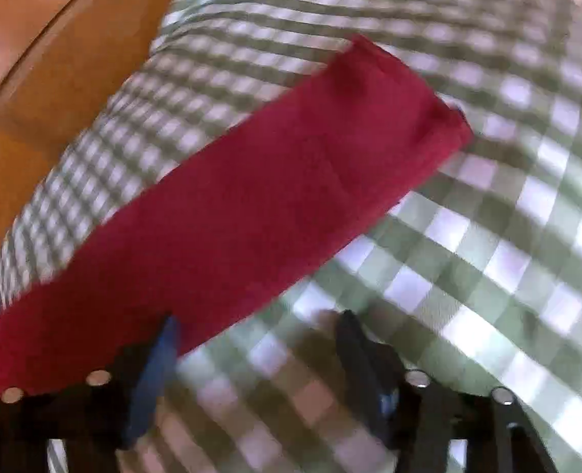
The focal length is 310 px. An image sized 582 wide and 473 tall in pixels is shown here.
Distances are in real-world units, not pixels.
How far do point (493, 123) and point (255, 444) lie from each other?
0.17m

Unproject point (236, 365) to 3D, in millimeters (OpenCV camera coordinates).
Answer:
(-23, 56, 129)

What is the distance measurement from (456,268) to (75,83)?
0.47 meters

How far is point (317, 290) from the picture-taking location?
12.9 cm

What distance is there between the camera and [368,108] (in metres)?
0.14

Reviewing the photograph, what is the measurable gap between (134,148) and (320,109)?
0.495ft

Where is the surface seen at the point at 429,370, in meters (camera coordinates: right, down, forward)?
(0.050, 0.046, 0.097)

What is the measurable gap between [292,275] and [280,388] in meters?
0.05

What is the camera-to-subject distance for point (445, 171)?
0.12m

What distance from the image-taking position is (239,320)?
13.6cm

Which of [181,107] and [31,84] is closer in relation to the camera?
[181,107]

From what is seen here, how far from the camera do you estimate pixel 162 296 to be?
0.498ft

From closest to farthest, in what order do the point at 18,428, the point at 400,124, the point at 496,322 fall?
the point at 18,428, the point at 496,322, the point at 400,124

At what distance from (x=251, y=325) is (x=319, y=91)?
126 millimetres

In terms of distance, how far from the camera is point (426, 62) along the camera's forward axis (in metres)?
0.14

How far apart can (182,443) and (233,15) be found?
32.3 centimetres

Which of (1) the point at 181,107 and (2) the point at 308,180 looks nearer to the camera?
(2) the point at 308,180

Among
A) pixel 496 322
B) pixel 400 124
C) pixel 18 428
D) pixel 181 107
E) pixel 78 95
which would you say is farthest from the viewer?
pixel 78 95

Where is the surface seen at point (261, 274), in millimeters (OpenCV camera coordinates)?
(-13, 17, 138)

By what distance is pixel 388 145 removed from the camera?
5.34 inches

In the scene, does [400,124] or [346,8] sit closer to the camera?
[400,124]

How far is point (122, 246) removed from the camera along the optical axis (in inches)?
6.80

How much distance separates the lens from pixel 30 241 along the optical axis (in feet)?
0.83
